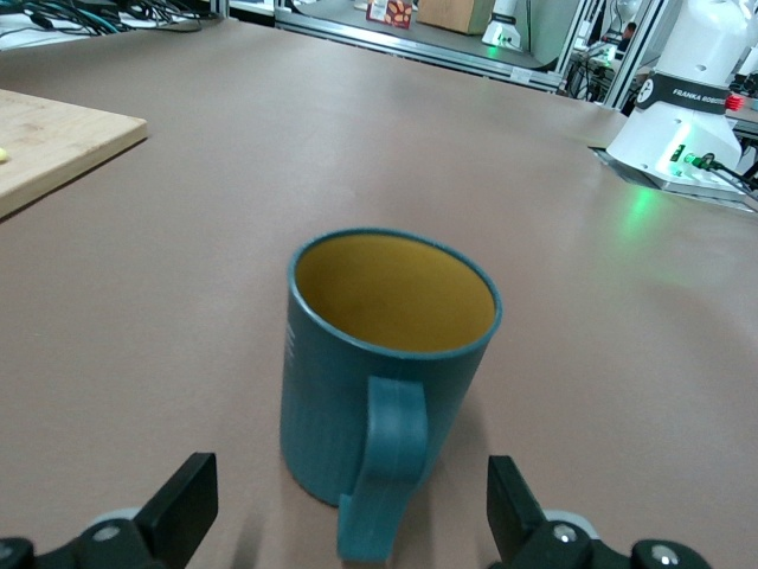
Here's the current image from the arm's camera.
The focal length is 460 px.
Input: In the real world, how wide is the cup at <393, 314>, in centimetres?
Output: About 7 centimetres, judging by the image.
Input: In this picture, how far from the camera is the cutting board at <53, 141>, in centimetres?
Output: Its depth is about 39 centimetres.
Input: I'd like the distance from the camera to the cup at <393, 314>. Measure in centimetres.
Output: About 21 centimetres from the camera.
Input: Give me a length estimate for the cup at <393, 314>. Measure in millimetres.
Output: Roughly 117 millimetres.
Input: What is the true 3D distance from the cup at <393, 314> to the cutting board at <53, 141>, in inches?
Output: Looks like 14 inches.
